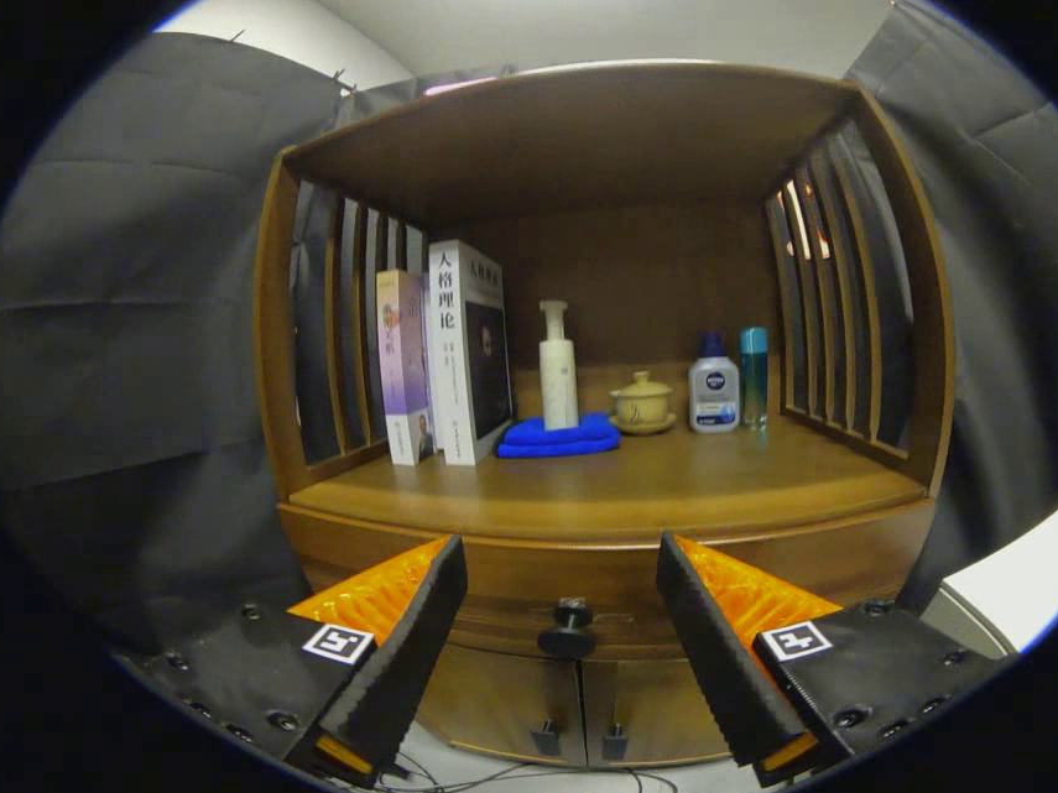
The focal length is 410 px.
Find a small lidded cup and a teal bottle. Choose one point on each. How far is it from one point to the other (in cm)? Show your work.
Small lidded cup: pixel (642, 403), depth ≈ 48.6 cm
Teal bottle: pixel (752, 372), depth ≈ 47.0 cm
Offset in the image plane ≈ 14.6 cm
Depth offset = 48.6 − 47.0 = 1.6 cm
Distance = √(offset in the image plane² + depth offset²) = √(14.6² + 1.6²) = 14.7 cm
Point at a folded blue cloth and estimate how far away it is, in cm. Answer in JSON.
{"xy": [558, 438], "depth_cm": 43.5}
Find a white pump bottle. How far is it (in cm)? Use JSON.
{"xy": [558, 369], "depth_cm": 49.1}
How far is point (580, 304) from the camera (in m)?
0.586
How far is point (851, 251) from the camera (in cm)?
31.6
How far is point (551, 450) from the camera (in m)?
0.429
